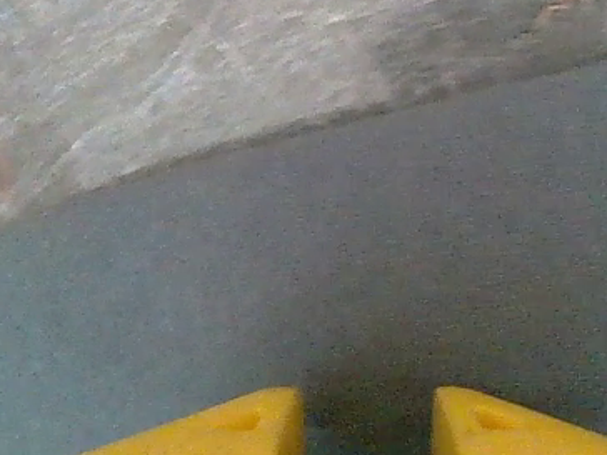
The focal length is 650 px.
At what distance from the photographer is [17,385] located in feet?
0.478

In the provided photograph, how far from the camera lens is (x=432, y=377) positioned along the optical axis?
11.6 centimetres

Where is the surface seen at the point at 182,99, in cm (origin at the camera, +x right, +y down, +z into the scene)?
(-2.1, -2.2, 11.4)

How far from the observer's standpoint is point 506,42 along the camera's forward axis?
3.75 inches

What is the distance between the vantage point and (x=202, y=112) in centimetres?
11.4

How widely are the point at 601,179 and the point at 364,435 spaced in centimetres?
6.4

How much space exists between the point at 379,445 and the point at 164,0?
8.9cm

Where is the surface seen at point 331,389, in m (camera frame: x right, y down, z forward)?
(0.005, 0.030, 0.124)

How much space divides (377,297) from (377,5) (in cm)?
4.9

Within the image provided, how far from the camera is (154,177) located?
0.120 metres

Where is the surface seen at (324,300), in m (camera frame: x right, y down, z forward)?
(0.004, 0.013, 0.118)

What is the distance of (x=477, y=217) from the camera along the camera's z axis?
10.5 centimetres

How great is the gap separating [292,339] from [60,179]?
53 millimetres

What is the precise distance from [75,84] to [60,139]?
11 millimetres

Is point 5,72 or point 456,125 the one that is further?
point 5,72

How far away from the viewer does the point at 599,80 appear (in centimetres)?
9.3

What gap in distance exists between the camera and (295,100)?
10.8 cm

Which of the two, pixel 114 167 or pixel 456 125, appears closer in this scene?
pixel 456 125

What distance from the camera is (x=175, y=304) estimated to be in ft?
0.416

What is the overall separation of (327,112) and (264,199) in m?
0.019

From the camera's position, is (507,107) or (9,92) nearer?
(507,107)
